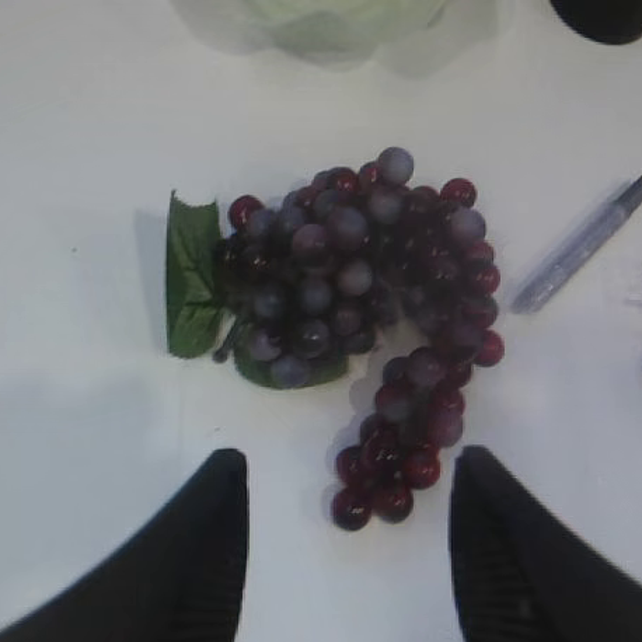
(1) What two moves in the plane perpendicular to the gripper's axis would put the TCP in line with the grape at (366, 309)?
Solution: 1.0 centimeters to the right, then 4.2 centimeters down
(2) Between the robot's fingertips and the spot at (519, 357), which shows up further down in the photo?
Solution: the robot's fingertips
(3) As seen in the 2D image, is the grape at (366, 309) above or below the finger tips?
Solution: above
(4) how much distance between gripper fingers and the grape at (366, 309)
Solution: 20.9 centimeters
